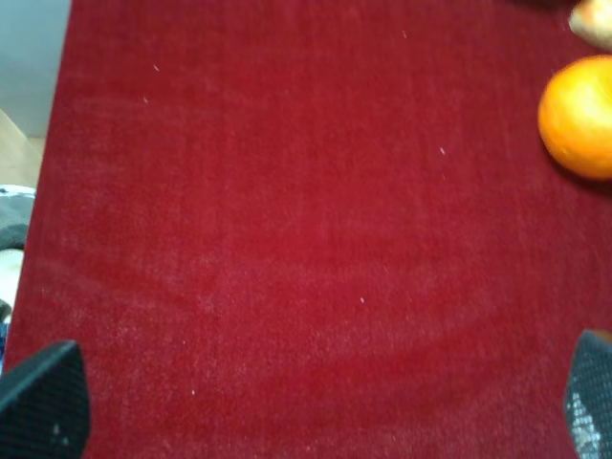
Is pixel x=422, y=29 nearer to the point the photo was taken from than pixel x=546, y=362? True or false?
false
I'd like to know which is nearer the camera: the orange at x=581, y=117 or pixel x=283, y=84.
the orange at x=581, y=117
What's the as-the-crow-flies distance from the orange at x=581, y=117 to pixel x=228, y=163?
0.225 m
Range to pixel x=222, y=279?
0.366 m
